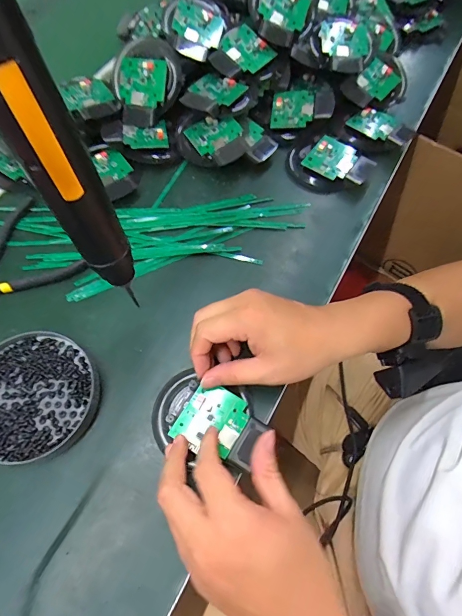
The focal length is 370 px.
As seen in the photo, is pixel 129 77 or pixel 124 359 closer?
pixel 124 359

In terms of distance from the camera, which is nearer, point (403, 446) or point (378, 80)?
point (403, 446)

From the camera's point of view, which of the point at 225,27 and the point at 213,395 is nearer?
the point at 213,395

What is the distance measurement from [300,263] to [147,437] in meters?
0.239

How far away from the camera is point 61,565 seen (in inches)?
11.46

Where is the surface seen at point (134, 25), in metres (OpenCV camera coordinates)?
(-0.146, -0.427, 0.562)

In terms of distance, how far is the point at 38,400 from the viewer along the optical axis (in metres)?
0.332

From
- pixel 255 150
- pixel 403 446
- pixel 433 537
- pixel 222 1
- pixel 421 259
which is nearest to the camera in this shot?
pixel 433 537

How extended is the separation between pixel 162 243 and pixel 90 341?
131 millimetres

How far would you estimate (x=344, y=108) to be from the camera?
18.61 inches

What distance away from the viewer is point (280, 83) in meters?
0.491

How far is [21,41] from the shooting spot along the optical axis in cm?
14.5

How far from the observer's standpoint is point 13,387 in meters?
0.336

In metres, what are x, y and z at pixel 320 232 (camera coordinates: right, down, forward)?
(0.103, -0.087, 0.426)

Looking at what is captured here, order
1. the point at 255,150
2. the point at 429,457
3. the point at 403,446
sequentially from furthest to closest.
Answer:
the point at 255,150
the point at 403,446
the point at 429,457

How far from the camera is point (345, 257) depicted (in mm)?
417

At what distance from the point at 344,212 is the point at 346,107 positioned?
0.485 ft

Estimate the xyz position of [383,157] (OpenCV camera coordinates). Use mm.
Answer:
(191, -188, 466)

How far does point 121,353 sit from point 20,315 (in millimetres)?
115

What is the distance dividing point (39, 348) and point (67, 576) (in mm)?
190

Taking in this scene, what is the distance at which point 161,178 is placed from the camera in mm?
455

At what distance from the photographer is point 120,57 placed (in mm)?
448

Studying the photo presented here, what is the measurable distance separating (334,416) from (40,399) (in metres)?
0.367
